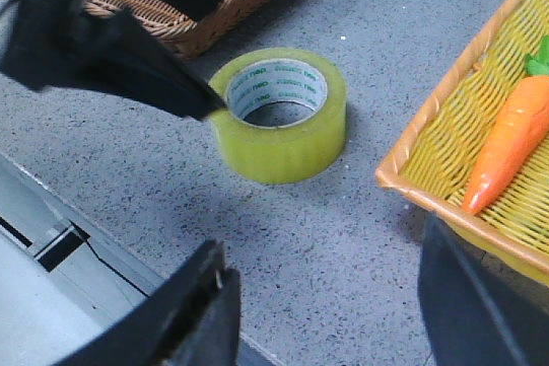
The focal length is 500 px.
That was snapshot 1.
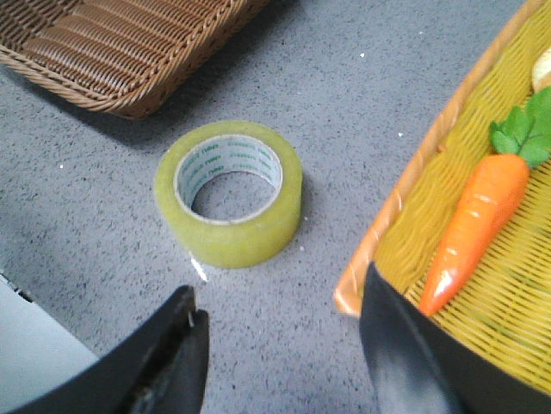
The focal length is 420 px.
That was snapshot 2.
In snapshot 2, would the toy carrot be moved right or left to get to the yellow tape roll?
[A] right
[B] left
B
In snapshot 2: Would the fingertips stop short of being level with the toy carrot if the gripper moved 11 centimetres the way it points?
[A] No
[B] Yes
B
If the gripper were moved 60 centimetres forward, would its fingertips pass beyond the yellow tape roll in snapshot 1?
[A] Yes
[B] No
A
